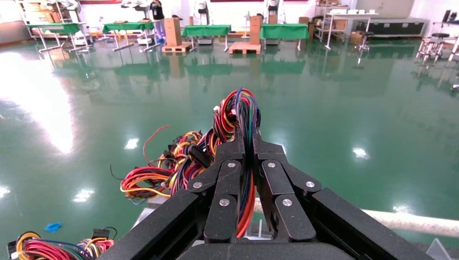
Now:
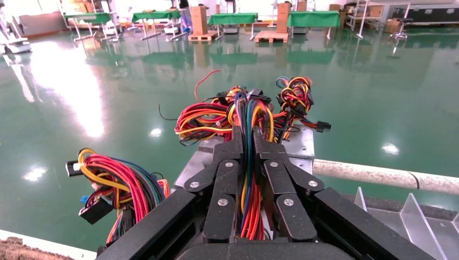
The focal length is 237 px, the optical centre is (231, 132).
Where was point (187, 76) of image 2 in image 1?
[162, 88]
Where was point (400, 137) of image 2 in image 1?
[368, 142]
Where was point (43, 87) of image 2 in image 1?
[5, 103]
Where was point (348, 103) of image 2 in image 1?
[319, 112]
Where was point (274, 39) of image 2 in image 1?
[247, 51]
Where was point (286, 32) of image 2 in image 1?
[258, 43]
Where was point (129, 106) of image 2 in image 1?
[101, 122]
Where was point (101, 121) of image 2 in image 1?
[70, 139]
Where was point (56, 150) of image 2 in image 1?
[19, 173]
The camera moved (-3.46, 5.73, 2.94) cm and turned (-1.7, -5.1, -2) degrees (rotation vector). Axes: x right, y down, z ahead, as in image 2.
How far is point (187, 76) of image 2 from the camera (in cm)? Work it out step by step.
Match in image 1: (162, 88)
Lens distortion: small
Corrected for the turn = (162, 88) rotated by (1.7, 5.1, 2) degrees = (186, 80)
Shift in y = 80 − 76 = 4 px, too small to triangulate
Depth by eye ≈ 375.1 cm
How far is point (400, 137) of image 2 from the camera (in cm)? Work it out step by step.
Match in image 1: (368, 142)
Lens distortion: small
Corrected for the turn = (368, 142) rotated by (1.7, 5.1, 2) degrees = (397, 141)
Shift in y = 141 − 137 = 4 px, too small to triangulate
Depth by eye ≈ 206.2 cm
